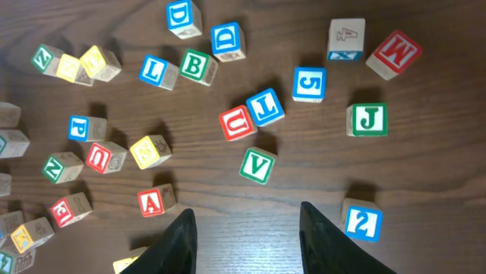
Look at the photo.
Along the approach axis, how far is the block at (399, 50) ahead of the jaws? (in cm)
16.1cm.
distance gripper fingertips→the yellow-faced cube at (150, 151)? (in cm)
21.5cm.
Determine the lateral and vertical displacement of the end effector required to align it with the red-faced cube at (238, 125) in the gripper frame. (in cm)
0.3cm left; 2.6cm down.
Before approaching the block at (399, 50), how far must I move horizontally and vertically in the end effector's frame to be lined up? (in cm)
14.1cm right; 5.0cm up.
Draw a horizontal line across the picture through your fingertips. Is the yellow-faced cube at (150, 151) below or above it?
Above.
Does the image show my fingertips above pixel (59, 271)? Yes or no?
Yes.
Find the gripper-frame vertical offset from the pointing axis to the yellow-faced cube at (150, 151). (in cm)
6.2cm down.
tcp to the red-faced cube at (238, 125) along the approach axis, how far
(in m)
0.166m.
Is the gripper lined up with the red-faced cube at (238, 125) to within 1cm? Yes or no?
No.
